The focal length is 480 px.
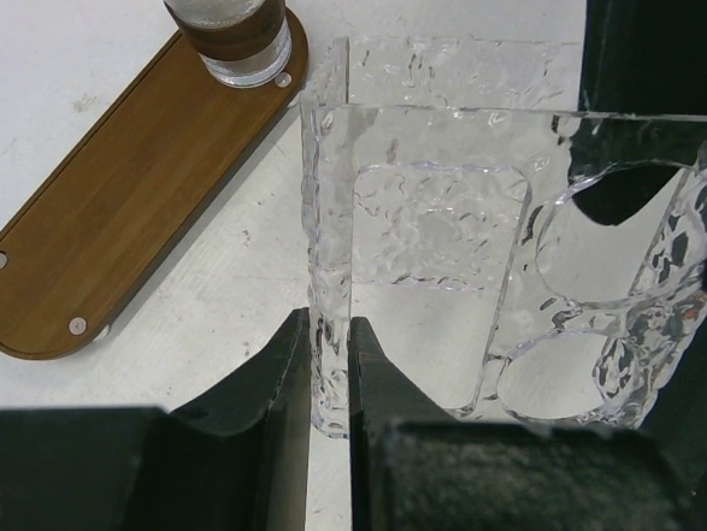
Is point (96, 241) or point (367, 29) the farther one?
point (367, 29)

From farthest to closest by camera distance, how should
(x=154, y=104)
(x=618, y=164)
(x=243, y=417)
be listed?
(x=154, y=104) → (x=618, y=164) → (x=243, y=417)

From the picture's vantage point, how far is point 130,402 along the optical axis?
12.65 inches

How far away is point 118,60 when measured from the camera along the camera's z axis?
37.4 centimetres

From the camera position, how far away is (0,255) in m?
0.32

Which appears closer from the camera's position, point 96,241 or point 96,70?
point 96,241

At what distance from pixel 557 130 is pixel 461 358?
24.7cm

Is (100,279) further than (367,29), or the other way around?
(367,29)

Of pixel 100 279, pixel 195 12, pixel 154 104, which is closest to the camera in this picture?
pixel 195 12

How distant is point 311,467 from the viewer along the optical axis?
308 mm

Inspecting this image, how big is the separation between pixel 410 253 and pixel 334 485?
7.08 inches

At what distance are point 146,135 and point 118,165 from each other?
0.03 metres

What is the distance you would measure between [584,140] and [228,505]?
0.09m

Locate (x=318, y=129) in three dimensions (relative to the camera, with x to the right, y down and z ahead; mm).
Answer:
(-7, -28, 97)

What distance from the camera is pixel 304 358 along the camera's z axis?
0.367ft

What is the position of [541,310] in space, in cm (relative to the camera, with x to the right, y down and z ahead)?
(4.5, 1.1, 11.5)

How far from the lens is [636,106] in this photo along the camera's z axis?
0.10 metres

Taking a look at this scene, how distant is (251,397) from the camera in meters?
0.08

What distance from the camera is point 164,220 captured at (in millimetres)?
319

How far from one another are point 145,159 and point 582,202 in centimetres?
30.5

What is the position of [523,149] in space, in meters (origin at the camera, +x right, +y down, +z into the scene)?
(0.033, -0.022, 0.092)

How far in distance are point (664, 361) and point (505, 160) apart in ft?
0.26

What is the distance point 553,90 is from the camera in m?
0.15
